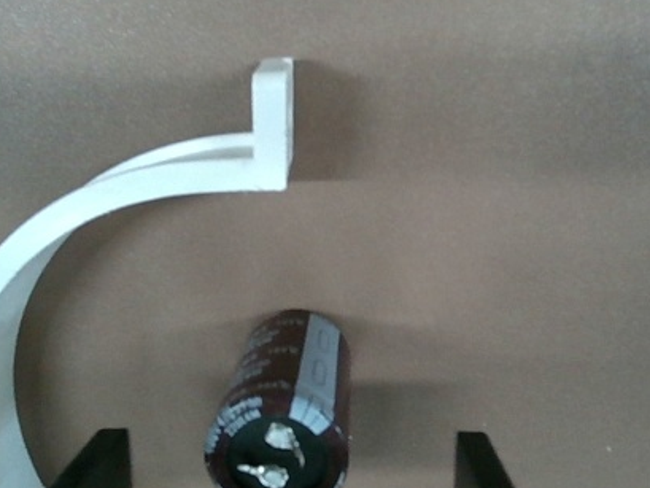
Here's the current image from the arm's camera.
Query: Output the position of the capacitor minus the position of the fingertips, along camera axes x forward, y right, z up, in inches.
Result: (-1.6, 0.0, 1.1)
